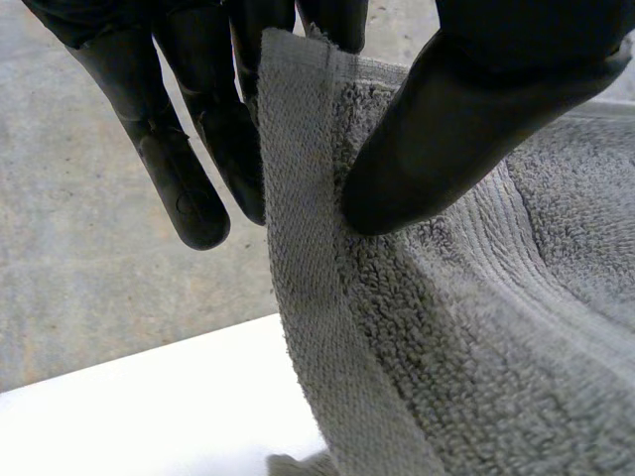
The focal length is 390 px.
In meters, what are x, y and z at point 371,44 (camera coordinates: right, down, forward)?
(0.083, -0.308, 0.605)

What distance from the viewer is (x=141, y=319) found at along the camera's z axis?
1.570 feet

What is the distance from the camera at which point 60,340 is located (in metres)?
0.446

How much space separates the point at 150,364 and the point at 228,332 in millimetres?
101

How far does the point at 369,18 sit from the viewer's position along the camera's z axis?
1.983ft

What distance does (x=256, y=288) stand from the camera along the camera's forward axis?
53.5 centimetres

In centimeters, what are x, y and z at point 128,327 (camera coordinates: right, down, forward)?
(-23.2, 10.6, 47.3)

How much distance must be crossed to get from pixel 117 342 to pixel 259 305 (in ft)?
0.586

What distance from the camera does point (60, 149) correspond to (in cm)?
44.5

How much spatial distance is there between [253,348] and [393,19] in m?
0.548

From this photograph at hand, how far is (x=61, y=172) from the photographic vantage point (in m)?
0.445

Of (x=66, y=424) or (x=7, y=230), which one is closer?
(x=66, y=424)

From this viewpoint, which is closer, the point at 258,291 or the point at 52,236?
the point at 52,236

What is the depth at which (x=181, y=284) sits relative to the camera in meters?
0.496

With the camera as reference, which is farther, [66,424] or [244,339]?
[244,339]

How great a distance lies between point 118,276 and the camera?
18.46 inches

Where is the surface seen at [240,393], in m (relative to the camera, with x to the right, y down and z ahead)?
(-0.062, 0.122, 0.311)

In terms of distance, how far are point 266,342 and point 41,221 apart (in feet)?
0.954

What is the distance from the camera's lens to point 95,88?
458 mm

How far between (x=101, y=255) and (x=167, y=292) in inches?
3.44

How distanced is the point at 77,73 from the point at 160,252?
22.9cm
